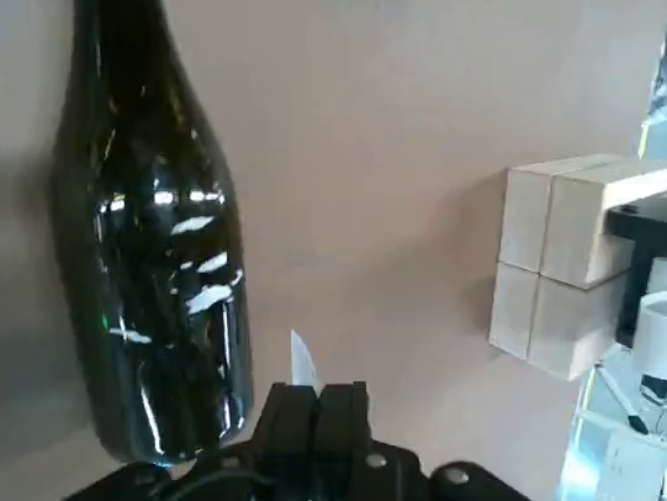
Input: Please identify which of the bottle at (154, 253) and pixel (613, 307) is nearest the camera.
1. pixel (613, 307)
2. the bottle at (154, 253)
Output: 2. the bottle at (154, 253)
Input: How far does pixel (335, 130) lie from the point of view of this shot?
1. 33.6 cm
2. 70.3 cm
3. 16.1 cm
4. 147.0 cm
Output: 1. 33.6 cm
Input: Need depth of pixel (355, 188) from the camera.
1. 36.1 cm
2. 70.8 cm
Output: 1. 36.1 cm
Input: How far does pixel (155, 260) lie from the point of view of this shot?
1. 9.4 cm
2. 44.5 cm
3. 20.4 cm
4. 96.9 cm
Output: 3. 20.4 cm
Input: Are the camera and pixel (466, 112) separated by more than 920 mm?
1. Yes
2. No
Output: 2. No
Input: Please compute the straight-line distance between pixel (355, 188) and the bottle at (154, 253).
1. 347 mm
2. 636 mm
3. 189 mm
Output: 3. 189 mm
